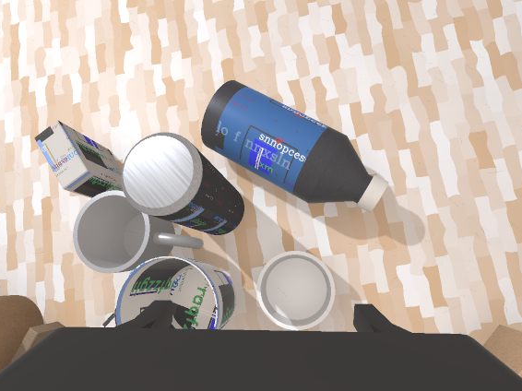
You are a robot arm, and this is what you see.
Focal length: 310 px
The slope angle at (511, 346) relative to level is 90 degrees.
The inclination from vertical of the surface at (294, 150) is 77 degrees.
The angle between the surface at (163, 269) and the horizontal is 86 degrees.
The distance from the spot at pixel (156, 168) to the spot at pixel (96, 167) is 131 millimeters.
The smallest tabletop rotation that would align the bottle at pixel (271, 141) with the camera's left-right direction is 31 degrees.
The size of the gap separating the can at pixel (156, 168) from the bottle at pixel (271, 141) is 18 millimeters.
